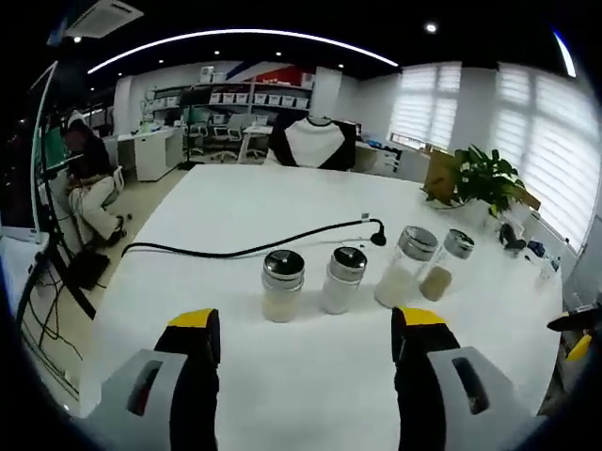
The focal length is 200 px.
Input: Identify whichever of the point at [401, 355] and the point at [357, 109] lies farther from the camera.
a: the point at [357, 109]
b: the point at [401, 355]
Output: a
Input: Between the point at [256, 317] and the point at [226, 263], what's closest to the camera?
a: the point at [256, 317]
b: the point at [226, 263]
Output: a
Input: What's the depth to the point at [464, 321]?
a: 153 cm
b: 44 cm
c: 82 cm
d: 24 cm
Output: d
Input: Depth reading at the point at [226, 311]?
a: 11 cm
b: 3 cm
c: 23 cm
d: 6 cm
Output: c
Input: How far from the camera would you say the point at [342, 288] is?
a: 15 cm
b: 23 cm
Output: b
